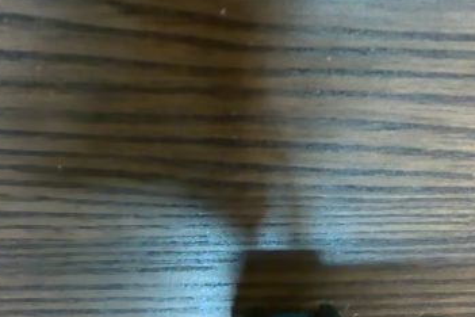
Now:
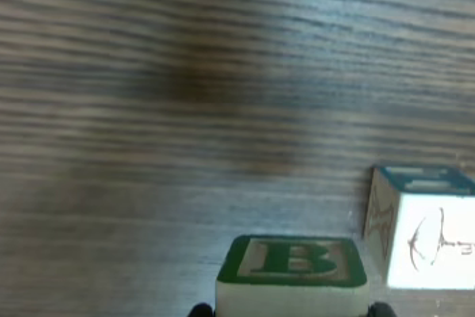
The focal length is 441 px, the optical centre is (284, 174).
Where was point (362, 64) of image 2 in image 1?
[199, 216]
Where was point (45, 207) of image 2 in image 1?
out of view
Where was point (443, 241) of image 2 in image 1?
out of view
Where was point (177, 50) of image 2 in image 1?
out of view
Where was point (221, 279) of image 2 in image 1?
out of view
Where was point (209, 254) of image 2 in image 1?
out of view
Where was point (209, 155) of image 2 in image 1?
out of view
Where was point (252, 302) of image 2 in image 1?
out of view
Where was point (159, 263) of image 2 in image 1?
out of view
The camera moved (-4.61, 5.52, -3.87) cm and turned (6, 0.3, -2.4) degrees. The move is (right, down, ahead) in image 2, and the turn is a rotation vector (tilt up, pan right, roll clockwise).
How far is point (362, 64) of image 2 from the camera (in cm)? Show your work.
Same point in image 1: (199, 216)
Lens distortion: small
Corrected for the turn = (199, 216) rotated by (-6, -0.3, 2.4) degrees = (193, 260)
Disparity in y = 260 - 64 = 196 px
Pixels from centre = 260 - 174 = 86 px
Depth = (focal length * move down - pixels from centre * move ahead) / disparity = (441 * 5.52 - 86 * (-3.87)) / 196 = (2434.32 - (-332.82)) / 196 = 2767.14 / 196 = 14.1 cm
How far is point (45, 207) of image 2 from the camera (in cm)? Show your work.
Same point in image 1: out of view, so can't triangulate
Depth: about 14.7 cm
